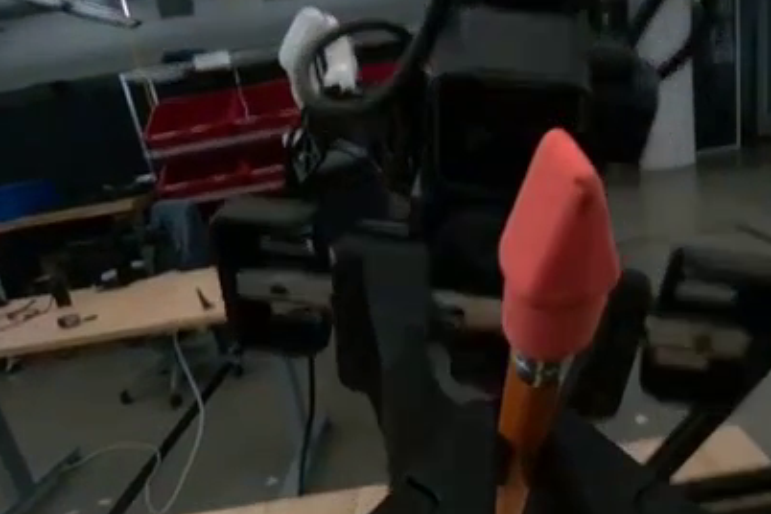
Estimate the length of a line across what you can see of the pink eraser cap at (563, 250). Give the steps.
True span ≈ 1.4 cm
Edge pixels: (507, 228), (617, 271)
Apparent span = √((617 - 507)² + (271 - 228)²) = 118 px
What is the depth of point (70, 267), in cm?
280.8
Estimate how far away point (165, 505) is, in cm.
234.4
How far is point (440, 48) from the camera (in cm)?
18.8
